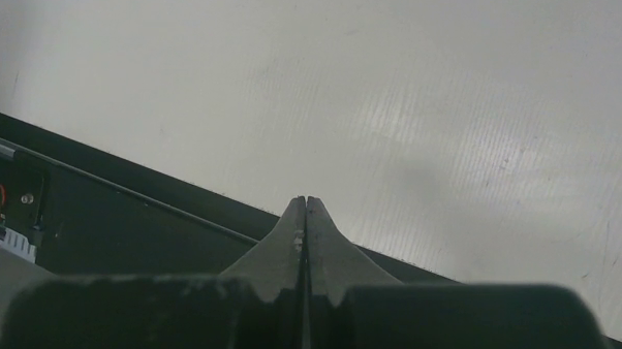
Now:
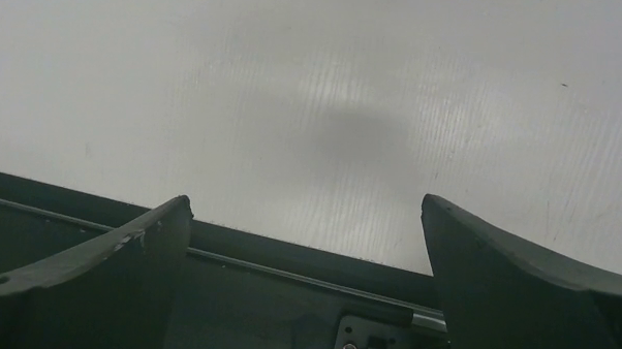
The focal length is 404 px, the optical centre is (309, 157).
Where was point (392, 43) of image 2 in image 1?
[452, 50]
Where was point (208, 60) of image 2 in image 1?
[277, 56]
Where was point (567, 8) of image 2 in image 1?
out of view
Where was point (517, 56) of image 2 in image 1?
[580, 68]
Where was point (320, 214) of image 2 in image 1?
[366, 210]
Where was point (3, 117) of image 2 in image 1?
[96, 96]
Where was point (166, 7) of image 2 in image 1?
[246, 8]
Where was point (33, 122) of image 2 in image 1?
[119, 102]
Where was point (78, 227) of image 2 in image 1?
[142, 201]
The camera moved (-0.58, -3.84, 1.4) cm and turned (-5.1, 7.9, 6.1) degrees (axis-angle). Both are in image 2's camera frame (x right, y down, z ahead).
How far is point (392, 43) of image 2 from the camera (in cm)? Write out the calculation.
Same point in image 1: (452, 50)
Lens distortion: small
Corrected for the turn = (452, 50) rotated by (5.1, -7.9, -6.1) degrees = (381, 3)
Disparity in y = 3 − 43 = -40 px
Pixels from centre = 3 − 157 = -154 px
Depth = (focal length × move down − pixels from centre × move ahead) ÷ disparity = (404 × (-3.84) − (-154) × 1.4) ÷ (-40) = (-1551.36 − (-215.6)) ÷ (-40) = -1335.76 ÷ (-40) = 33.4 cm
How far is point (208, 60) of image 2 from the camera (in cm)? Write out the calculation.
Same point in image 1: (277, 56)
Lens distortion: small
Corrected for the turn = (277, 56) rotated by (5.1, -7.9, -6.1) degrees = (205, 21)
Disparity in y = 21 − 60 = -39 px
Pixels from centre = 21 − 157 = -136 px
Depth = (focal length × move down − pixels from centre × move ahead) ÷ disparity = (404 × (-3.84) − (-136) × 1.4) ÷ (-39) = (-1551.36 − (-190.4)) ÷ (-39) = -1360.96 ÷ (-39) = 34.9 cm
